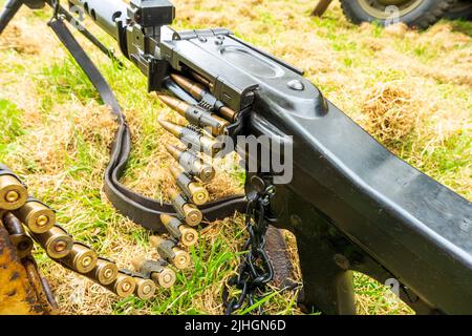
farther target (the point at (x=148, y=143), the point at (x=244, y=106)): the point at (x=148, y=143)
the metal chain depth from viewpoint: 26 inches
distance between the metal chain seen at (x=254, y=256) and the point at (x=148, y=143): 13 inches
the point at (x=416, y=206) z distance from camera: 20 inches
